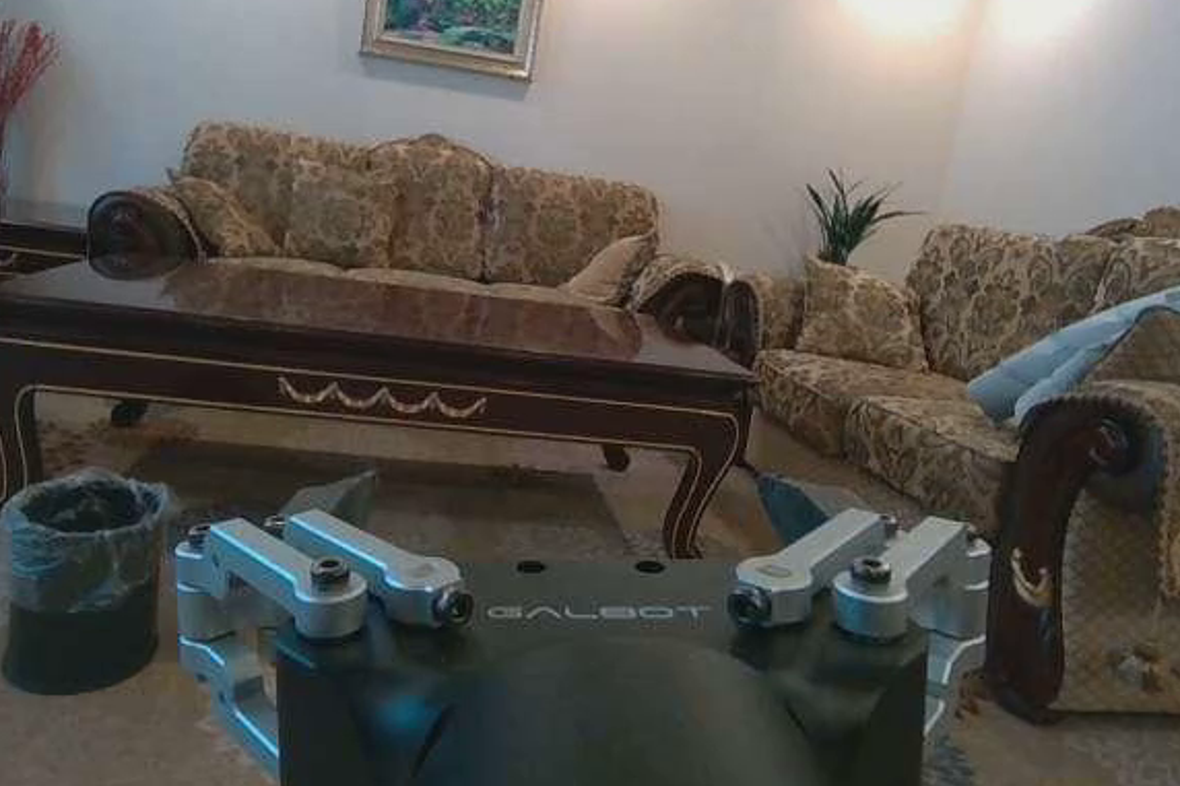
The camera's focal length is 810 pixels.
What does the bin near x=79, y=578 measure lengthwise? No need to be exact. Estimated 0.3 metres.
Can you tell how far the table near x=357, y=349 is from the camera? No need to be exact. 1.7 metres or so.
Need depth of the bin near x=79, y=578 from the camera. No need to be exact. I'd say 1.2 metres.
